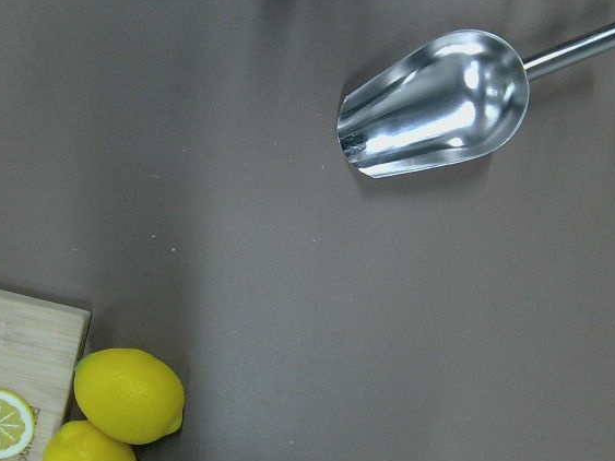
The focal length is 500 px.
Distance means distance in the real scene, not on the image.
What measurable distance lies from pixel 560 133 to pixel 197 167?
316 millimetres

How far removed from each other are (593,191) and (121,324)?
42.8cm

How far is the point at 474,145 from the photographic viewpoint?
407 millimetres

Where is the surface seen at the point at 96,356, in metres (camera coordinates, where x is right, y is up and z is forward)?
(-0.163, -0.098, 0.389)

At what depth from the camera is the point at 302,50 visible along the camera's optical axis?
42.0 centimetres

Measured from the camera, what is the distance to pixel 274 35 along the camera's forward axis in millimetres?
417

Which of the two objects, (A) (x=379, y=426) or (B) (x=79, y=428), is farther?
(A) (x=379, y=426)

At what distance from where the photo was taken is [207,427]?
0.439m

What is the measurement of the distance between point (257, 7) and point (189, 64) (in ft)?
0.238

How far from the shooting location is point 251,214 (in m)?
0.427

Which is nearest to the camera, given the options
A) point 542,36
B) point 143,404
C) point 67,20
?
point 143,404

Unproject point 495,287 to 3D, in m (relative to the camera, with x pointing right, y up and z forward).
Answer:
(0.168, -0.051, 0.451)

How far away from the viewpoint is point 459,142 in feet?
1.342

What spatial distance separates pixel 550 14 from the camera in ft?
1.427

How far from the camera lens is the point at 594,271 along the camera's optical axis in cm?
45.8

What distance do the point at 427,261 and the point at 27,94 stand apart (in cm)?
35.8

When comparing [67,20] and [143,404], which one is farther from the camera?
[67,20]

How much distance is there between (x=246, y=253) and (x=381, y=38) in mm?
213

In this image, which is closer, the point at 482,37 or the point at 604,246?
the point at 482,37

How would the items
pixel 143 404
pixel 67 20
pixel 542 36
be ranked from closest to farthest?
pixel 143 404 → pixel 67 20 → pixel 542 36

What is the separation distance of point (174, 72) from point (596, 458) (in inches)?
20.38

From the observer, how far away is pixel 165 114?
0.415 m

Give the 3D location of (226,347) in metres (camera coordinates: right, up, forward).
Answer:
(-0.070, -0.102, 0.434)
